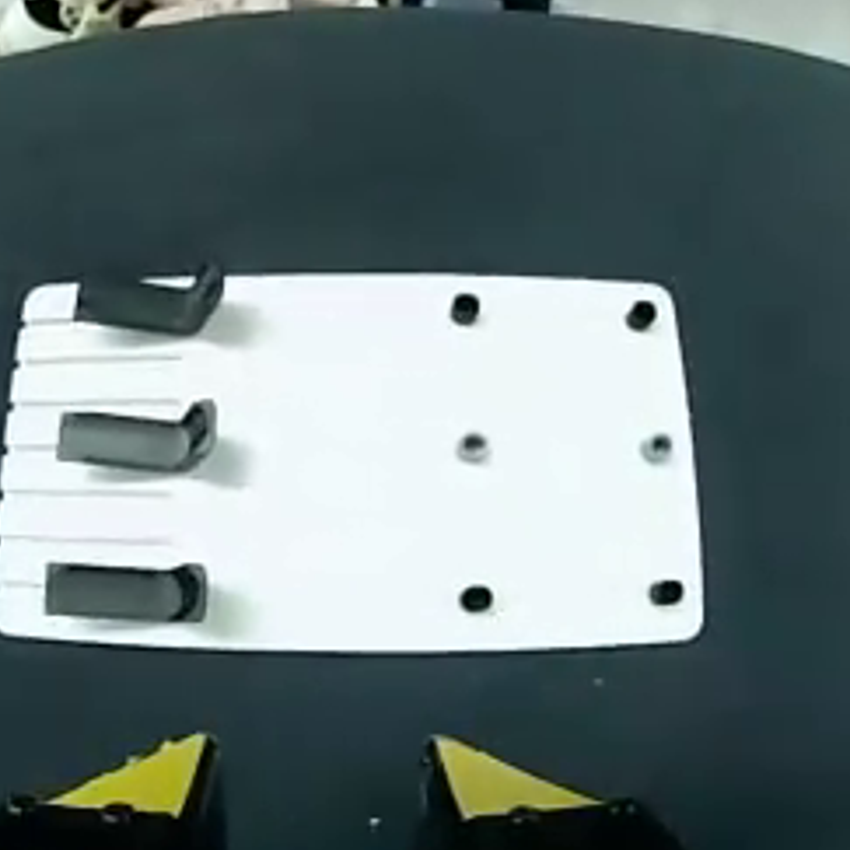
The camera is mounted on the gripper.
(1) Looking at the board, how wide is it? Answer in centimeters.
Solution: 16.0 cm.
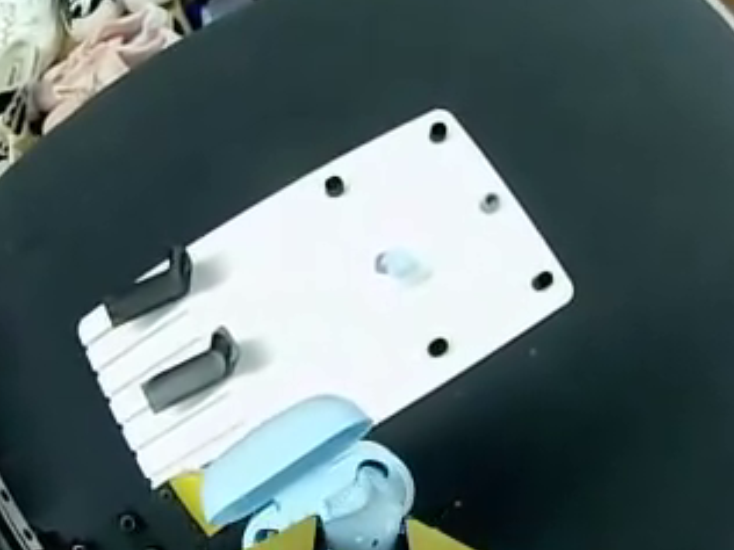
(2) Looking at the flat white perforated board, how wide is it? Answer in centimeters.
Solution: 16.0 cm.
